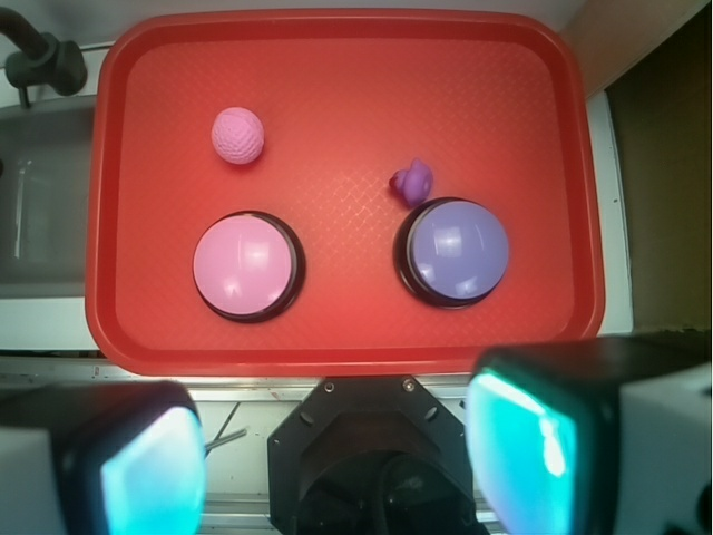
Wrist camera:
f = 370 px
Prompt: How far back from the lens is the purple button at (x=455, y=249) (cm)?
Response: About 26 cm.

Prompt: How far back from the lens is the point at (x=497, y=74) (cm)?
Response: Estimated at 31 cm.

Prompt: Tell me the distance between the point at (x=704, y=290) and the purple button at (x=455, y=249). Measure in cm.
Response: 18 cm

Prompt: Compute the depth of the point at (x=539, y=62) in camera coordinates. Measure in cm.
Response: It's 31 cm away.

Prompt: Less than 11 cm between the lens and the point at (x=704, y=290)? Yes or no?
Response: no

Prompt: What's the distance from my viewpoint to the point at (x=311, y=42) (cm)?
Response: About 31 cm.

